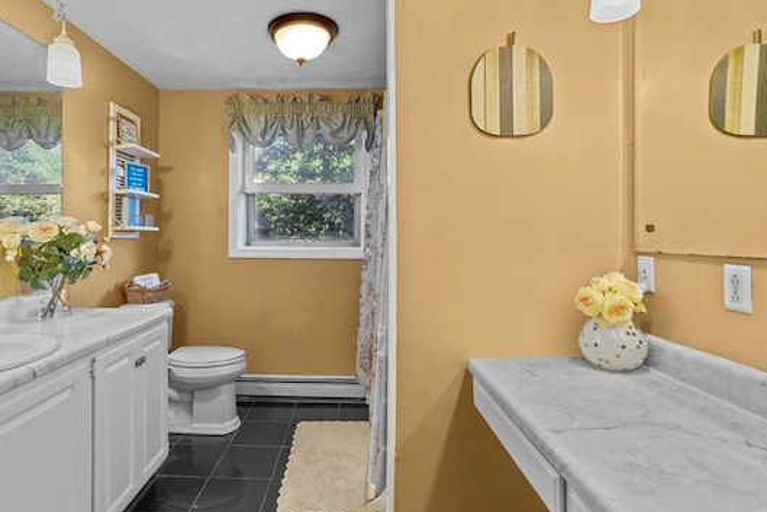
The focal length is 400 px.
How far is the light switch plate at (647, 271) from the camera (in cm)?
140.3
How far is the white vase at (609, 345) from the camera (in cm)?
129.6
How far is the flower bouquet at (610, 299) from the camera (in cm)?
131.8
